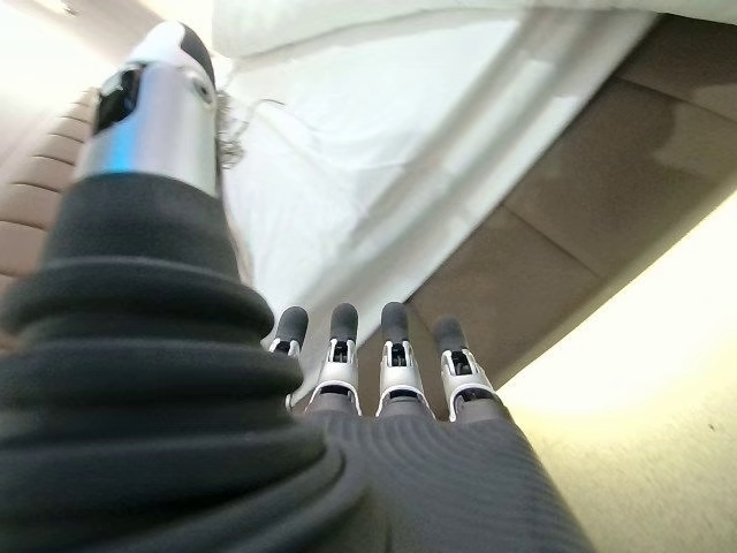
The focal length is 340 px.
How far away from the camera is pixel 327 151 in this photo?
571mm

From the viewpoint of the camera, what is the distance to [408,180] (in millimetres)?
466

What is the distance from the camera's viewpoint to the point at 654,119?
391 millimetres

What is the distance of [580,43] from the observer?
39.9 cm

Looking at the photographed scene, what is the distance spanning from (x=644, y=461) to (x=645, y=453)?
1.1 cm

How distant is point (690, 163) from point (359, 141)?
1.293ft

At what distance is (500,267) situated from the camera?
49.3 cm

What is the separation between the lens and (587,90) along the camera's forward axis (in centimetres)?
43.0

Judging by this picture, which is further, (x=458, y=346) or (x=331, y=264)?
(x=331, y=264)

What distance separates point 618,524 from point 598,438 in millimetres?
109

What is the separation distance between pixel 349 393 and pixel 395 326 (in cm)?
4.1

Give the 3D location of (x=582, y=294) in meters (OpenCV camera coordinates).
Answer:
(0.307, 0.014, 0.429)

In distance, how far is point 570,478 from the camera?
1.663 ft

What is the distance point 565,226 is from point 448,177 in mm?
163

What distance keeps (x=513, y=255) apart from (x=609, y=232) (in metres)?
0.110

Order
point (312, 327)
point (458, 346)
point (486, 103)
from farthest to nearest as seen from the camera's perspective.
1. point (312, 327)
2. point (486, 103)
3. point (458, 346)

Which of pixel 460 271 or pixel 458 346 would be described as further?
pixel 460 271

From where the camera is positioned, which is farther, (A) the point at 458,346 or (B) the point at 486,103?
(B) the point at 486,103

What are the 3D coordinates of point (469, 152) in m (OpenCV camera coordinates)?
(0.176, -0.174, 0.456)

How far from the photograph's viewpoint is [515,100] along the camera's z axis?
1.406ft

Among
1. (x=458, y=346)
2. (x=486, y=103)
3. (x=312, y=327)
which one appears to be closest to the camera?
(x=458, y=346)

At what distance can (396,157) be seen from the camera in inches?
18.11

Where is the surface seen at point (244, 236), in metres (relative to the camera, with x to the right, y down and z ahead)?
(-0.194, -0.096, 0.717)
